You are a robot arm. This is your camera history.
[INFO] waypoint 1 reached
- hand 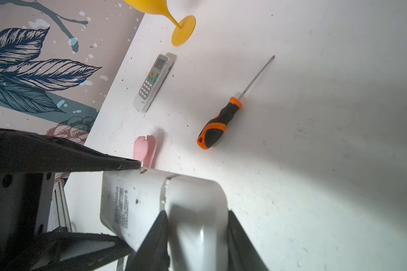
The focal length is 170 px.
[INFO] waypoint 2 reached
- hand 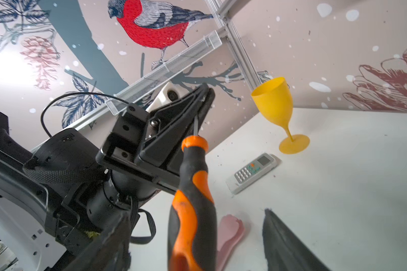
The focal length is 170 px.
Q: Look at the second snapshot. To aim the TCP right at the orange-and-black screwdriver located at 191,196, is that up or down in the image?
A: Up
